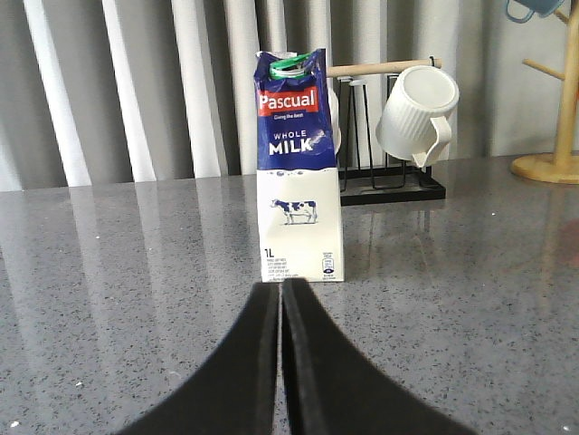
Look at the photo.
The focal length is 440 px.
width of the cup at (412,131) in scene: 8 cm.
